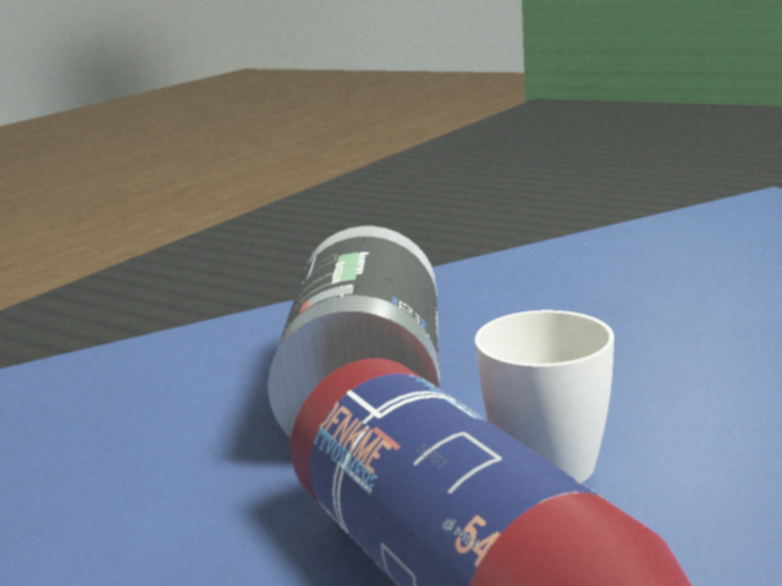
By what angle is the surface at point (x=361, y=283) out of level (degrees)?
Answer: 7
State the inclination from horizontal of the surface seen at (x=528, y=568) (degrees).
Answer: 38
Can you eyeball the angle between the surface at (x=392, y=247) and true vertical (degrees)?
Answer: 63
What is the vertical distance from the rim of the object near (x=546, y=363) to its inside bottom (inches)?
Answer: 1.7
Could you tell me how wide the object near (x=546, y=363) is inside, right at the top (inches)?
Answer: 1.7
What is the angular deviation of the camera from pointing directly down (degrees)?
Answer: 69
